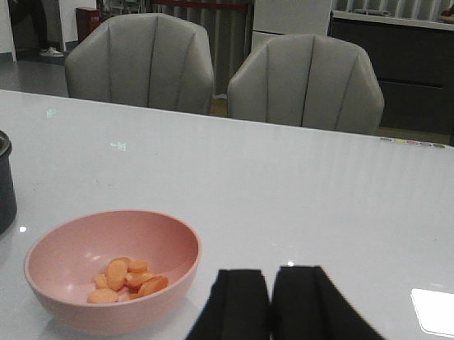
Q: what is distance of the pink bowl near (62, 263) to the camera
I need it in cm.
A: I'd say 34.6cm.
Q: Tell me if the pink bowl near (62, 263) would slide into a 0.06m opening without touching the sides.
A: no
